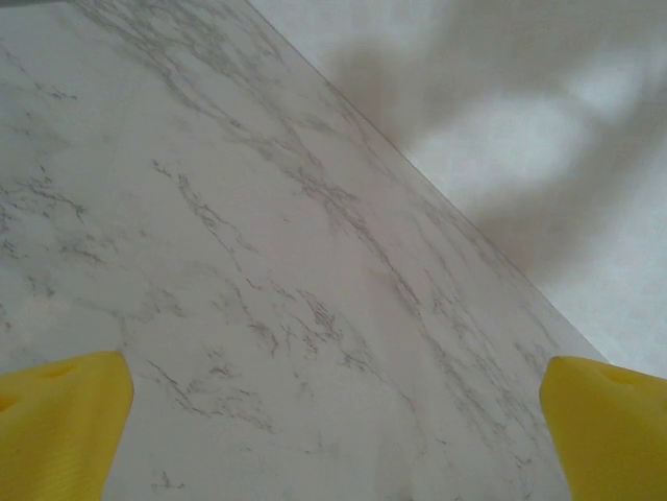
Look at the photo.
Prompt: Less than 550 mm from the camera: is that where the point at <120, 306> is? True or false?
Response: True.

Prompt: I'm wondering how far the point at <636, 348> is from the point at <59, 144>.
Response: 787 mm.

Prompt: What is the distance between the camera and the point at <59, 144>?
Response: 251 mm.

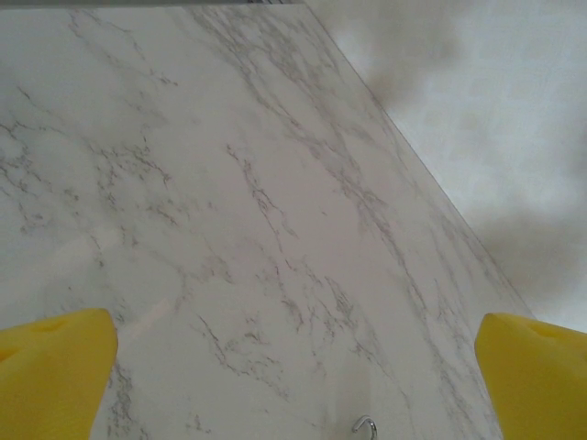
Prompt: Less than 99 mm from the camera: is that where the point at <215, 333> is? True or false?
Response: False.

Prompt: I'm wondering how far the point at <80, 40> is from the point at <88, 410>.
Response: 263 mm.

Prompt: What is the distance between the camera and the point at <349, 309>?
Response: 312 mm.

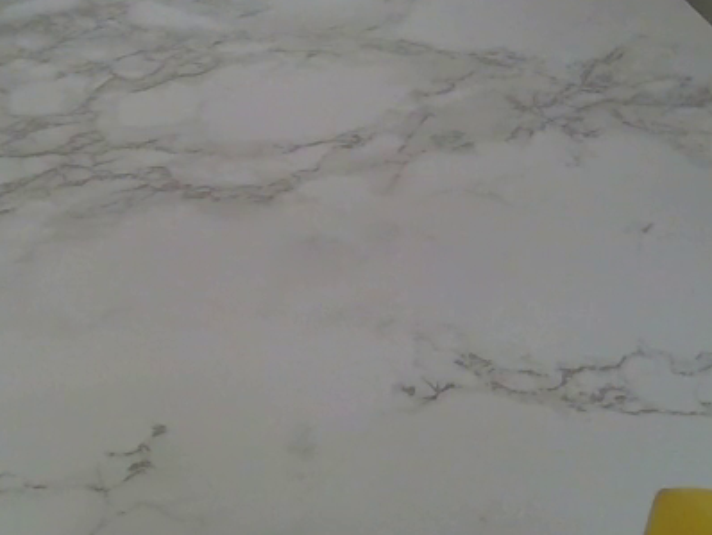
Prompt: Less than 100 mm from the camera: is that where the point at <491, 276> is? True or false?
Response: False.

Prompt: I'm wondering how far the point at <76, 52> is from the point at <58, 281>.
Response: 122 mm.

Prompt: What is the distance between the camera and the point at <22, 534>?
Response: 154 mm.

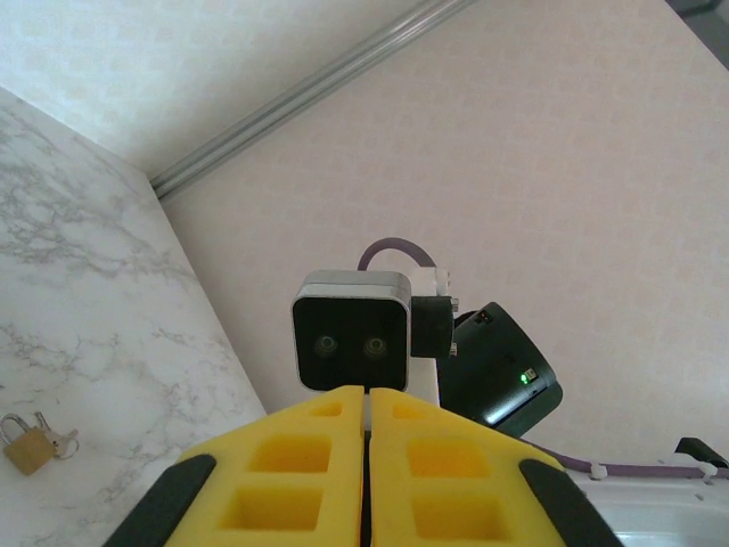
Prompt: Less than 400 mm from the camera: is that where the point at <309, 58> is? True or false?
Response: False.

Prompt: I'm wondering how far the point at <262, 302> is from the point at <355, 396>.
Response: 721 mm.

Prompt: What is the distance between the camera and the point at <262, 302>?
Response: 784 mm.

